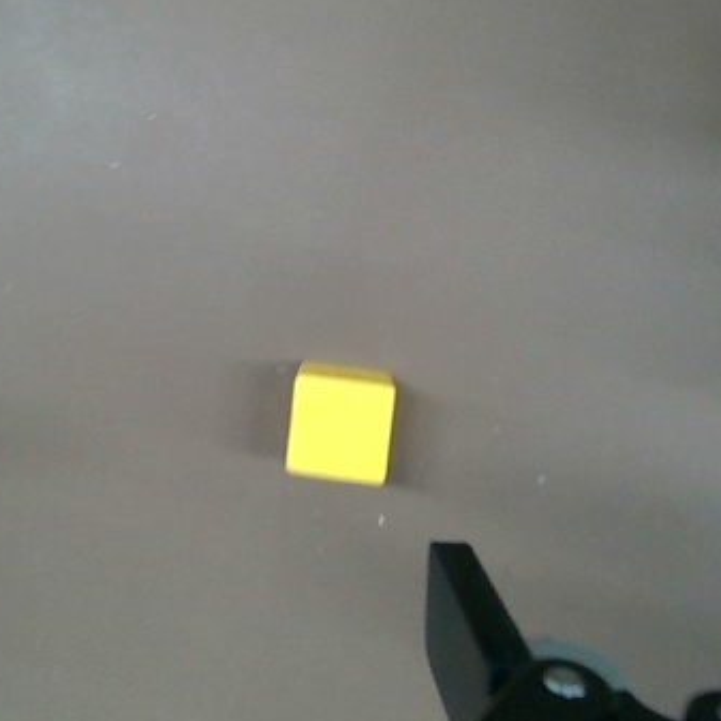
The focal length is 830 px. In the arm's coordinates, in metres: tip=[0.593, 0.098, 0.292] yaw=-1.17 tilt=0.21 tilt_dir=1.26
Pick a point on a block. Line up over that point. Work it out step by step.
Block: at (341, 424)
Where the gripper would land: (300, 389)
Offset right in the picture: about 0.020 m
Offset up in the picture: about -0.017 m
Picture right, in the arm's axes = (cos(yaw), sin(yaw)) = (cos(-1.17), sin(-1.17)) = (0.390, -0.921)
Picture up, in the arm's axes = (-sin(yaw), cos(yaw)) = (0.921, 0.390)
Move = offset right * picture right + offset up * picture up = 0.020 * (0.390, -0.921) + (-0.017) * (0.921, 0.390) = (-0.008, -0.025) m
New position = tip + move = (0.593, 0.098) + (-0.008, -0.025) = (0.585, 0.073) m
Length of the move = sqrt((-0.008)^2 + (-0.025)^2) = 0.026 m
Lined up already (within 0.02 m)? 0.026 >= 0.02, so no
